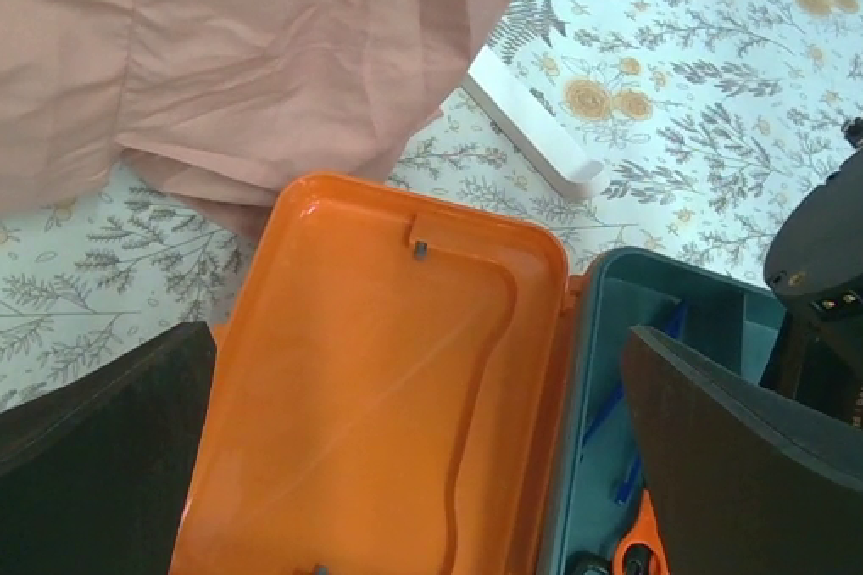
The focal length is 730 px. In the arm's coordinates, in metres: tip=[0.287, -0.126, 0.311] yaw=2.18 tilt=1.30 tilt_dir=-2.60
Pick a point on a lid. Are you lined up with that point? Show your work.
Lid: at (370, 489)
Where the gripper would land if lowered vertically: (314, 475)
Offset right in the picture ≈ 0.028 m
Offset up in the picture ≈ -0.006 m
Picture right, in the arm's axes = (cos(yaw), sin(yaw)) = (cos(2.18), sin(2.18)) = (-0.572, 0.820)
Picture up, in the arm's axes = (-sin(yaw), cos(yaw)) = (-0.820, -0.572)
Move = offset right × picture right + offset up × picture up = 0.028 × (-0.572, 0.820) + (-0.006) × (-0.820, -0.572) = (-0.011, 0.026) m
Goal = tip + move = (0.287, -0.126) + (-0.011, 0.026) = (0.276, -0.100) m
Length of the move = √((-0.011)² + 0.026²) = 0.028 m
Lined up (within 0.02 m)? 0.028 ≥ 0.02, so no
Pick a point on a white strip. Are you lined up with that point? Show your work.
White strip: at (568, 167)
Where the gripper would land if lowered vertically: (314, 475)
Offset right in the picture ≈ 0.172 m
Offset up in the picture ≈ 0.225 m
Picture right, in the arm's axes = (cos(yaw), sin(yaw)) = (cos(2.18), sin(2.18)) = (-0.572, 0.820)
Picture up, in the arm's axes = (-sin(yaw), cos(yaw)) = (-0.820, -0.572)
Move = offset right × picture right + offset up × picture up = 0.172 × (-0.572, 0.820) + 0.225 × (-0.820, -0.572) = (-0.283, 0.012) m
Goal = tip + move = (0.287, -0.126) + (-0.283, 0.012) = (0.004, -0.114) m
Length of the move = √((-0.283)² + 0.012²) = 0.283 m
Lined up (within 0.02 m)? 0.283 ≥ 0.02, so no
